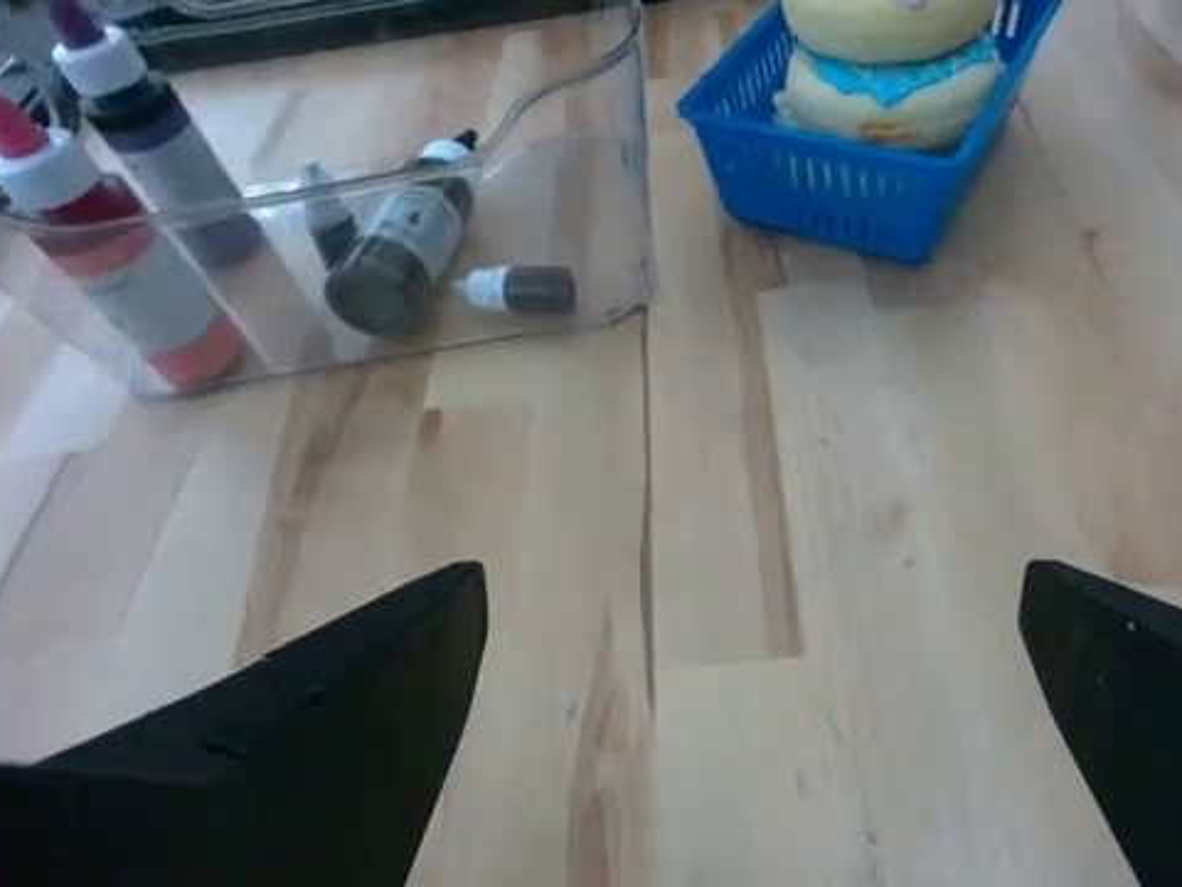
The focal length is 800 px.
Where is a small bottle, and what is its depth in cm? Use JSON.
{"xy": [513, 287], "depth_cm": 30.1}
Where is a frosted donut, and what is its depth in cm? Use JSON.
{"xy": [907, 107], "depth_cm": 28.8}
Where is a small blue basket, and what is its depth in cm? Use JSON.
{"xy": [868, 198], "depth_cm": 29.8}
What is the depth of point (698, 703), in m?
0.22
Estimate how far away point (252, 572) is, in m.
0.27
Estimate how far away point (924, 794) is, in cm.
20.0
